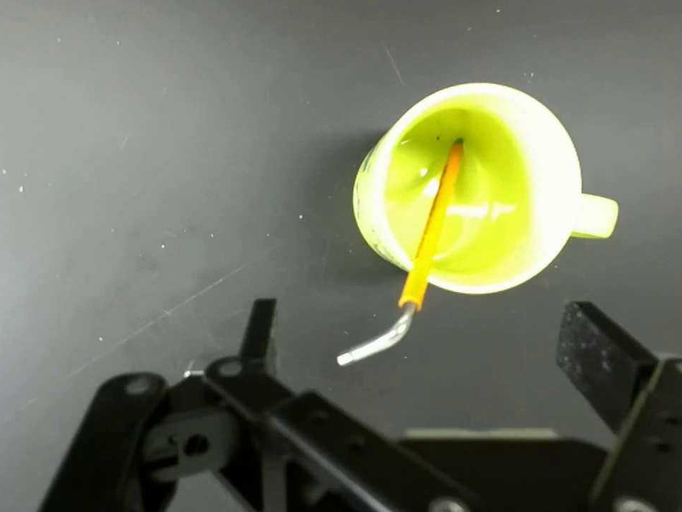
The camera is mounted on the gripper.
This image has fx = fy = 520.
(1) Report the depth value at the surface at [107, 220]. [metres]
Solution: roughly 0.299 m
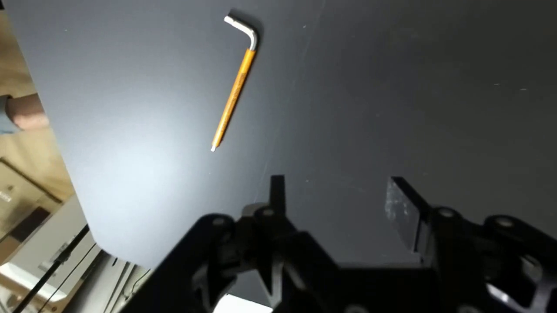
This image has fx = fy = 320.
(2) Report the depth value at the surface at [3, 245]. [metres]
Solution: roughly 2.052 m
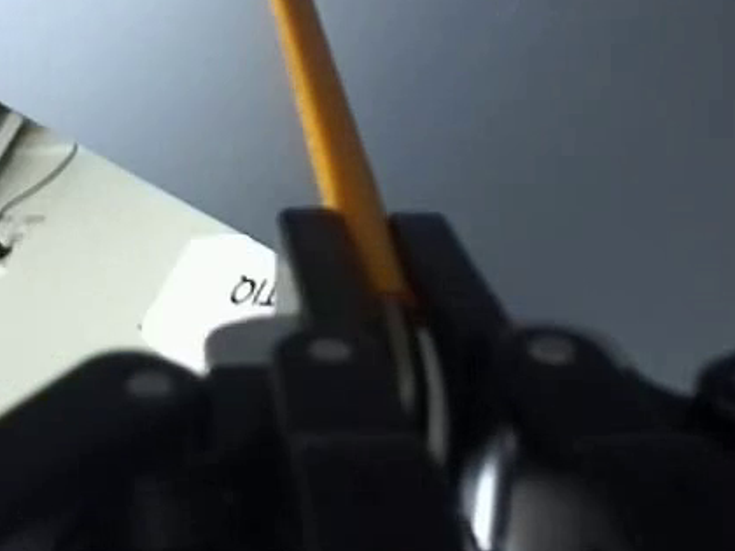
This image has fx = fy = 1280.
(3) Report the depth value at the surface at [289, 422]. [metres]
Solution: roughly 0.113 m
